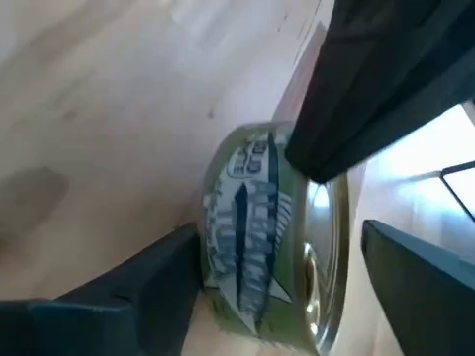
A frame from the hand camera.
From the end effector fingertips to the albacore tuna can at (276, 233) it is three centimetres.
